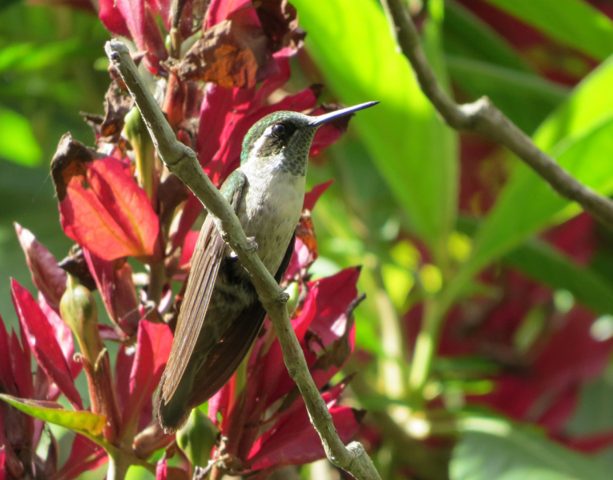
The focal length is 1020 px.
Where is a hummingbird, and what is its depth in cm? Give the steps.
Location: (220, 270)
Edges: (167, 430), (300, 114)
Size in pixels = √((300 − 167)² + (430 − 114)²) = 343 px
Actual size ≈ 9.0 cm
Distance = focal length × actual size ÷ size in pixels = 1020 × 9.0 ÷ 343 = 26.8 cm
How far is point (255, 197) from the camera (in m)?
0.28
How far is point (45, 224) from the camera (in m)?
0.37
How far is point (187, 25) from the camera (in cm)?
24.6
